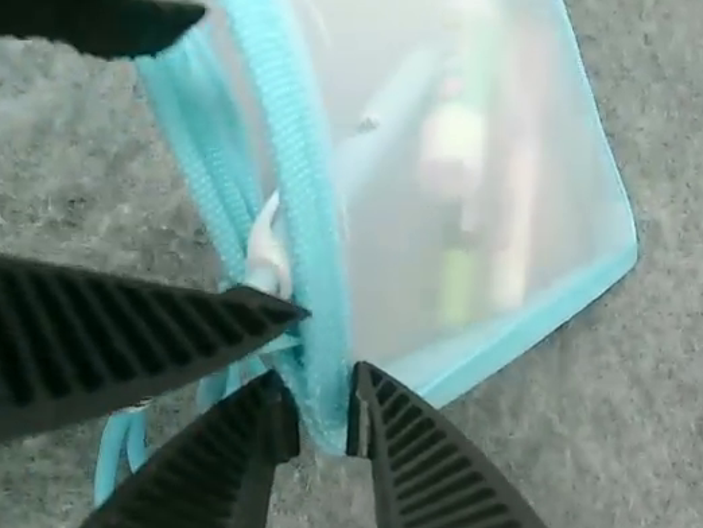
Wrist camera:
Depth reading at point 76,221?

20.9cm

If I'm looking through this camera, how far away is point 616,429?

24.1cm

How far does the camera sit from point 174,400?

20.2cm

